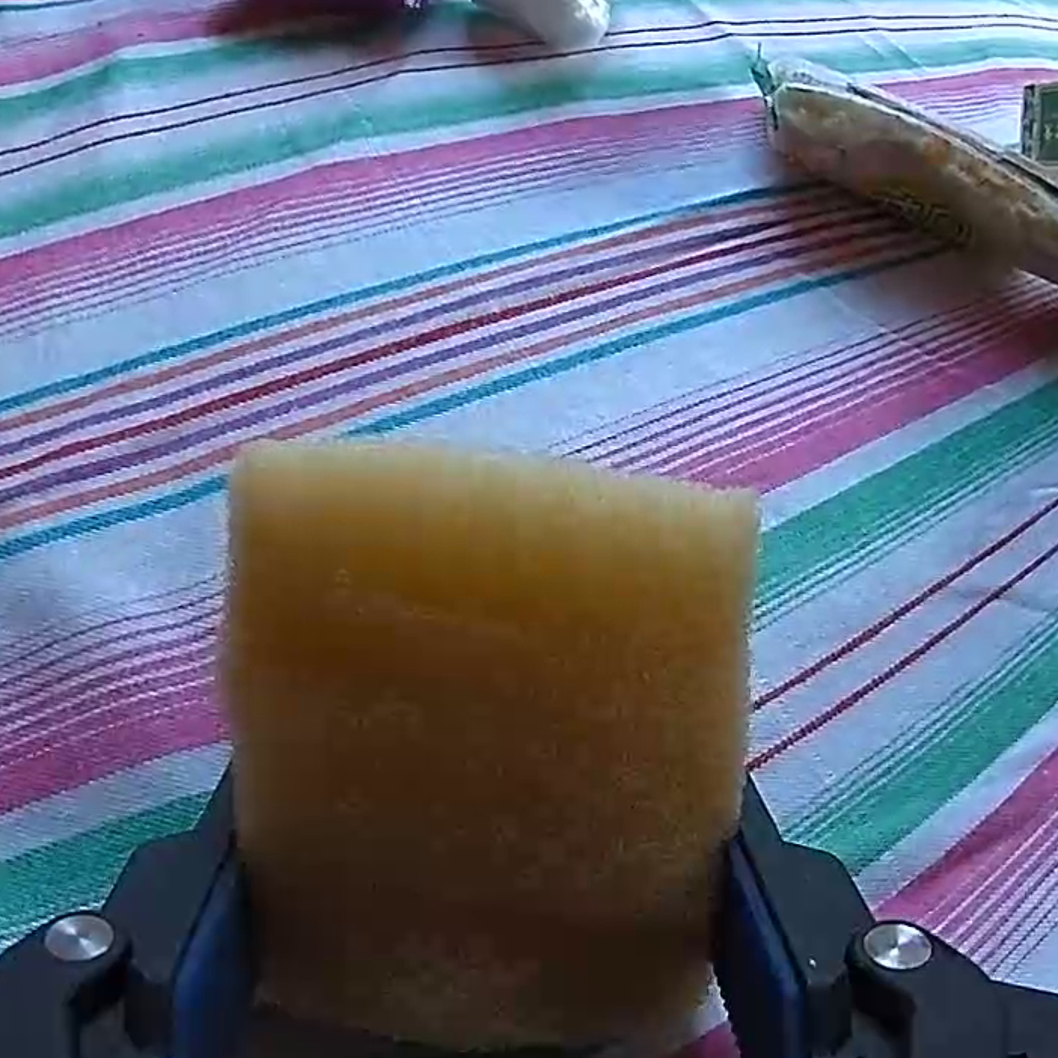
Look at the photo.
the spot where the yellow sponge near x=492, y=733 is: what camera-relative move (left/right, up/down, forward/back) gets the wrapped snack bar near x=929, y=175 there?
0.109 m to the left / 0.106 m down / 0.108 m back
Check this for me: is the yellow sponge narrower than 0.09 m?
Yes
